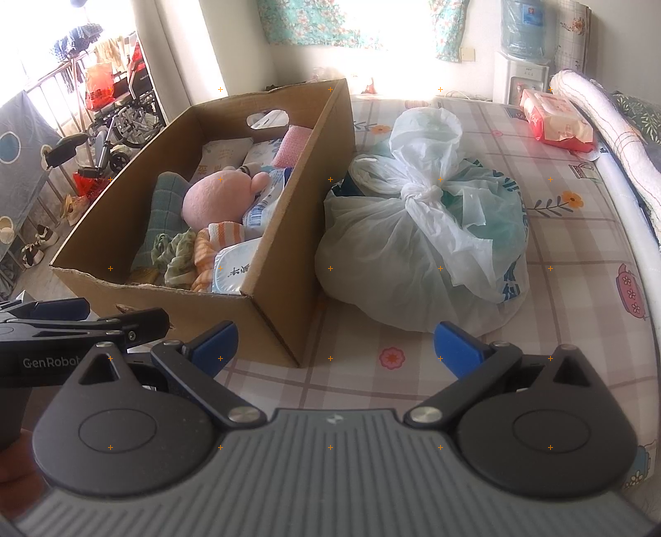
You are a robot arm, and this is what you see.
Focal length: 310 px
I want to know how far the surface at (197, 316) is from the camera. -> About 201 mm.
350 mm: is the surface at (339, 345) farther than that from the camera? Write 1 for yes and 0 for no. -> 0
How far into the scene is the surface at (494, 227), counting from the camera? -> About 233 mm.
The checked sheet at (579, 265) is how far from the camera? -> About 279 mm.
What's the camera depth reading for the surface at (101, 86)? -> About 1472 mm.
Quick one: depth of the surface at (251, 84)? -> About 1698 mm.
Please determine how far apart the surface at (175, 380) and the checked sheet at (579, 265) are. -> About 388 mm.
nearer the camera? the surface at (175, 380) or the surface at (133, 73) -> The surface at (175, 380).
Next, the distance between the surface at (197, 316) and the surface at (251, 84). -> About 1913 mm.
